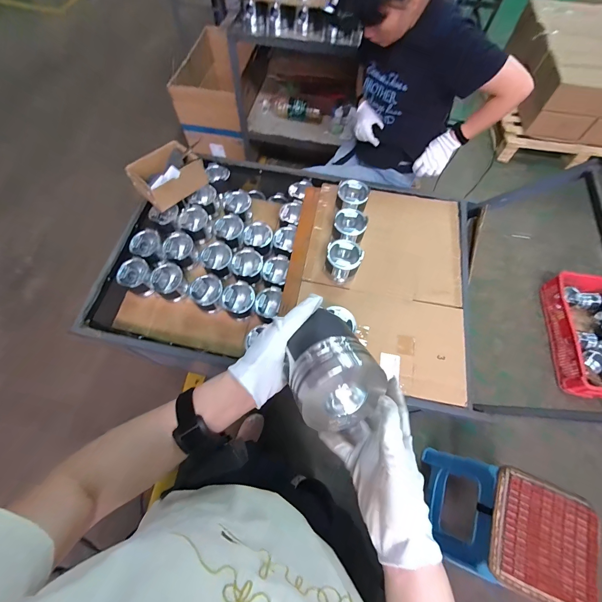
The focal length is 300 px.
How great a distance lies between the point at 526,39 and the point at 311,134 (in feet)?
5.27

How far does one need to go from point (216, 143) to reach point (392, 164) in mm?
1206

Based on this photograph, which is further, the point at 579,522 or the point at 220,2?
the point at 220,2

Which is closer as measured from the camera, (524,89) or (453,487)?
(524,89)

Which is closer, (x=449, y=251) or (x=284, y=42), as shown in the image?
(x=449, y=251)

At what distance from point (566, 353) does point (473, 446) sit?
2.148 feet

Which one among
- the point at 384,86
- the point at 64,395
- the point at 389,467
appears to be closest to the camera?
the point at 389,467

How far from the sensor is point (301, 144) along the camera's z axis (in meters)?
1.62

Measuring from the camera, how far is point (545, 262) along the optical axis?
1.79 m

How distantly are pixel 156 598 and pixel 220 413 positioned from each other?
0.17m

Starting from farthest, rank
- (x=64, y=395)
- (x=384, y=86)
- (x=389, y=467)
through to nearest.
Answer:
(x=64, y=395), (x=384, y=86), (x=389, y=467)

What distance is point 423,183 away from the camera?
135.1 cm

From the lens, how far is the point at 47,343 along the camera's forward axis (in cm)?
153.0

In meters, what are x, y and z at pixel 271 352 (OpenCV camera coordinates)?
(-0.034, 0.059, 0.345)

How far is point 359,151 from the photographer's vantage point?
116.6 centimetres

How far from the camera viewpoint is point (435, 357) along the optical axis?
0.83m

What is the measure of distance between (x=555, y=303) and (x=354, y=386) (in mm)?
1830

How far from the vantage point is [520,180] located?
2178 mm

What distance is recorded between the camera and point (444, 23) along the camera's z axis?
2.567 feet

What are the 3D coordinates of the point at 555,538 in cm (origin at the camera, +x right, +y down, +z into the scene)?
(71.2, 66.3, 84.4)

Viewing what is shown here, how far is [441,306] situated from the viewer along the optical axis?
34.13 inches

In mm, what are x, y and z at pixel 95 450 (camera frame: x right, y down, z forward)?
(-227, 165, 332)

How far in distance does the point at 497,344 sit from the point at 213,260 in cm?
163.2
